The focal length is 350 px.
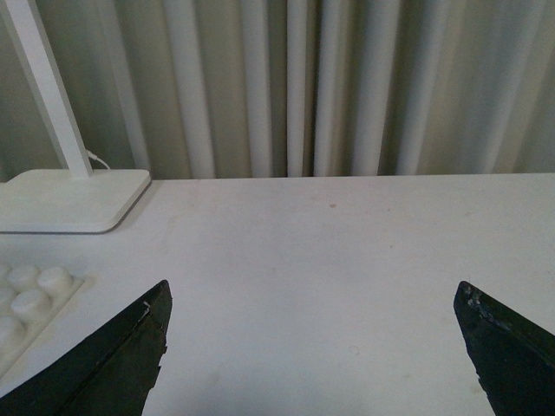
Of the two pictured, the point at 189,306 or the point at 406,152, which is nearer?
the point at 189,306

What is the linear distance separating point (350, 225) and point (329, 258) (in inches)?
3.15

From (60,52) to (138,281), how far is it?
15.66 inches

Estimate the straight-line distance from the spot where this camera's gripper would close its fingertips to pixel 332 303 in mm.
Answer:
245

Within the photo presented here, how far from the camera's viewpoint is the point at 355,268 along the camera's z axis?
38.0cm

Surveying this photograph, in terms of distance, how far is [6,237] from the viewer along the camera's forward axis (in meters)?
0.447

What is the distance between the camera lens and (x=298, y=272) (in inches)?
14.73

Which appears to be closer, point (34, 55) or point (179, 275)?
point (179, 275)

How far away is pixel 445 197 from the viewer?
20.73 inches

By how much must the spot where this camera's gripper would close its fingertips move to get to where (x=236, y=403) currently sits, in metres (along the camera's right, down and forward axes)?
(-0.038, 0.115, 0.146)

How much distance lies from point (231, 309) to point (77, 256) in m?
0.213

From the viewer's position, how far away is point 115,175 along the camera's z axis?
54.9 centimetres

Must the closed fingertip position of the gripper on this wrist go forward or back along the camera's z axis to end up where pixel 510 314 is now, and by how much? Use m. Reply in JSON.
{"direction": "back", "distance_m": 0.017}

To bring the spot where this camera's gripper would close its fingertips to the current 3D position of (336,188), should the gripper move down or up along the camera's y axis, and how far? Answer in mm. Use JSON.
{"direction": "up", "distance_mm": 61}

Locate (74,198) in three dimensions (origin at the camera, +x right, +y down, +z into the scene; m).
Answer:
(-0.289, -0.019, 0.487)

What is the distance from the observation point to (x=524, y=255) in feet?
1.286

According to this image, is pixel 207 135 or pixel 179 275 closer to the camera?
pixel 179 275

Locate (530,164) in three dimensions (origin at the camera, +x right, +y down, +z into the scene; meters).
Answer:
(0.454, -0.087, 0.615)

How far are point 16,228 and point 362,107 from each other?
0.518 meters

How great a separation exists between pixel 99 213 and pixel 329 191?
335mm

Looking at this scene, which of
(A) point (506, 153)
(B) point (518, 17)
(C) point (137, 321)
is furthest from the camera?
(A) point (506, 153)

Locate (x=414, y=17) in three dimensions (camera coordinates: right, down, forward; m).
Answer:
(0.195, -0.279, 0.490)

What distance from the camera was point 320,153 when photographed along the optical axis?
1.905 ft

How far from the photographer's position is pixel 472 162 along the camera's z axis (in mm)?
601

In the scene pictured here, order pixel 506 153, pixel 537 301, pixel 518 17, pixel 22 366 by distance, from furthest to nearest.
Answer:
pixel 506 153
pixel 518 17
pixel 537 301
pixel 22 366

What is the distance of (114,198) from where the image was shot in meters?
0.483

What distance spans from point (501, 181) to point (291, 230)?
0.386 metres
